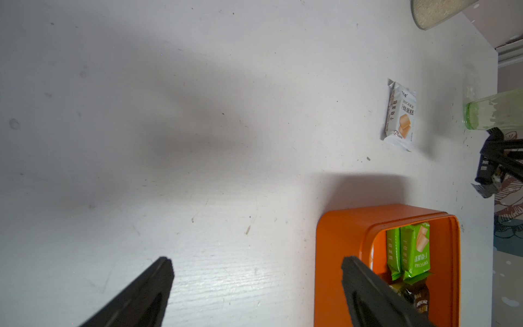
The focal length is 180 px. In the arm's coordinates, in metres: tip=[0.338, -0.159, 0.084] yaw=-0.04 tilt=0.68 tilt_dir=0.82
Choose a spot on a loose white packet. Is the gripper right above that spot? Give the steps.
Loose white packet: pixel (401, 116)
Going straight down, the gripper lands at: (220, 224)
Offset right in the image ≈ 0.251 m
Offset up in the image ≈ 0.111 m
Image right, in the arm's axes = (cos(yaw), sin(yaw)) = (cos(-0.04), sin(-0.04)) = (0.999, -0.040)
Image up, in the arm's axes = (-sin(yaw), cos(yaw)) = (0.040, 0.999)
Move = offset right * image right + offset up * image up = 0.251 * (0.999, -0.040) + 0.111 * (0.040, 0.999) = (0.255, 0.101) m
Goal = tip + move = (0.338, -0.159) + (0.255, 0.101) = (0.593, -0.058) m
Length of the move = sqrt(0.255^2 + 0.101^2) = 0.274 m
Lined up (within 0.02 m)? 0.274 >= 0.02, so no
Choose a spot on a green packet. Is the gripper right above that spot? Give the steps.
Green packet: pixel (414, 248)
Going straight down, the gripper lands at: (220, 224)
Offset right in the image ≈ 0.240 m
Offset up in the image ≈ -0.052 m
Image right, in the arm's axes = (cos(yaw), sin(yaw)) = (cos(-0.04), sin(-0.04)) = (0.999, -0.040)
Image up, in the arm's axes = (-sin(yaw), cos(yaw)) = (0.040, 0.999)
Move = offset right * image right + offset up * image up = 0.240 * (0.999, -0.040) + (-0.052) * (0.040, 0.999) = (0.238, -0.062) m
Goal = tip + move = (0.338, -0.159) + (0.238, -0.062) = (0.576, -0.221) m
Length of the move = sqrt(0.238^2 + (-0.062)^2) = 0.246 m
Lined up (within 0.02 m)? 0.246 >= 0.02, so no
